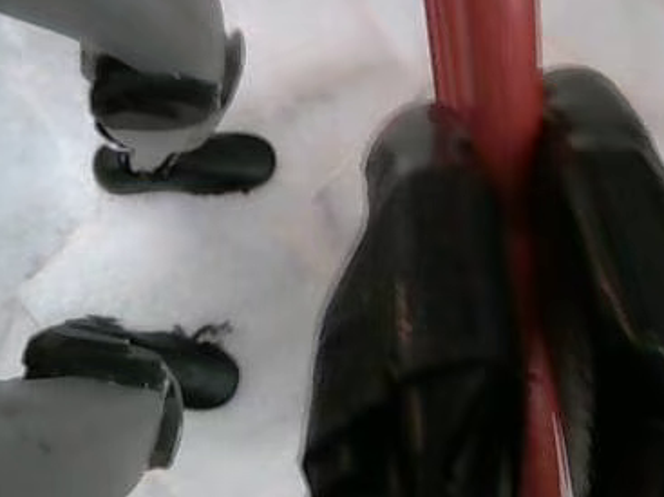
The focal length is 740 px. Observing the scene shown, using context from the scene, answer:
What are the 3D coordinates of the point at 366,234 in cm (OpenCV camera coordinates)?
(0.4, -0.2, 7.1)

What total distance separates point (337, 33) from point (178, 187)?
0.247 metres

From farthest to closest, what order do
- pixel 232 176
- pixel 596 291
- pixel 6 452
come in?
pixel 232 176
pixel 6 452
pixel 596 291

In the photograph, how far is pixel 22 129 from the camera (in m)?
0.782

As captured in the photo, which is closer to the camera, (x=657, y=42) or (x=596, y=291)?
(x=596, y=291)

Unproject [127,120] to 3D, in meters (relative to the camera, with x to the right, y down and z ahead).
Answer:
(-0.117, -0.075, 0.429)

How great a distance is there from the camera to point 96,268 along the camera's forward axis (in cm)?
75.7

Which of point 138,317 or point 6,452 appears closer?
point 6,452

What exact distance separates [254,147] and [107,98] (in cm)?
33.7

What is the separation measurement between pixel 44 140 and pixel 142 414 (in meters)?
0.460

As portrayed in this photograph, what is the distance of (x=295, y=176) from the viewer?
0.771 metres

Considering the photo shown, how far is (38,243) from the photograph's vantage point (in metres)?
0.763

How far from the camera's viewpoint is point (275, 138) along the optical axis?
2.548 ft

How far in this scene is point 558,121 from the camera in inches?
2.87

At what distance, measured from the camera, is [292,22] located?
2.630 ft

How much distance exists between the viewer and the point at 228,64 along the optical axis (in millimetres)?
441

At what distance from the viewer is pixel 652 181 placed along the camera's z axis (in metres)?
0.064

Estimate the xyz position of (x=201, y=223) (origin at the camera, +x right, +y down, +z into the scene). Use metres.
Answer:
(-0.131, -0.028, 0.762)

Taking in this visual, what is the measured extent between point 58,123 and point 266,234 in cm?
24.7

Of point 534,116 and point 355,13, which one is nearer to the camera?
point 534,116

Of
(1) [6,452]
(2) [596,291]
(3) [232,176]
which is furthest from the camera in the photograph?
(3) [232,176]

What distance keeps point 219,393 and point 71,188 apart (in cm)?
25.9

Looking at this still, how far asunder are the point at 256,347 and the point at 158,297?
0.110 meters
